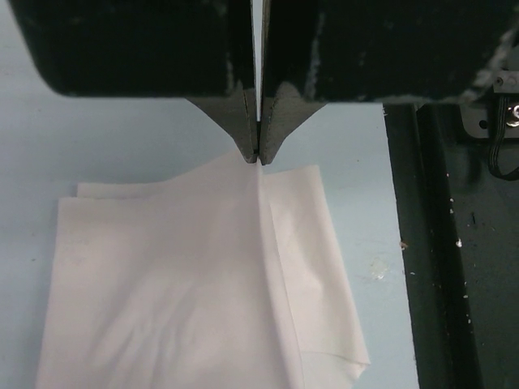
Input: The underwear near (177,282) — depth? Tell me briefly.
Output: 18.0 centimeters.
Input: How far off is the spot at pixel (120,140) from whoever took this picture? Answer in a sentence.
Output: It's roughly 19.8 centimeters from the lens.
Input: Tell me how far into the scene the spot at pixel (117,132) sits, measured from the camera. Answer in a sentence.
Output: The camera is 19.9 centimeters from the spot at pixel (117,132).
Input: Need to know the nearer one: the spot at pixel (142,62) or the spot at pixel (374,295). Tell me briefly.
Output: The spot at pixel (142,62), by the look of it.
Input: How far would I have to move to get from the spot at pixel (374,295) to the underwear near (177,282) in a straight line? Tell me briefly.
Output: About 11.6 centimeters.
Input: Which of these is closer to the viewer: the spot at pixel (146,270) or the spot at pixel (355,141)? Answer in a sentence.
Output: The spot at pixel (146,270) is nearer the lens.
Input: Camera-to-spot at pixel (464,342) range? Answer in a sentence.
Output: I'd estimate 18.9 centimeters.
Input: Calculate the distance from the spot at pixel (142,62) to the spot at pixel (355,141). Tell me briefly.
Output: Around 19.4 centimeters, point to point.
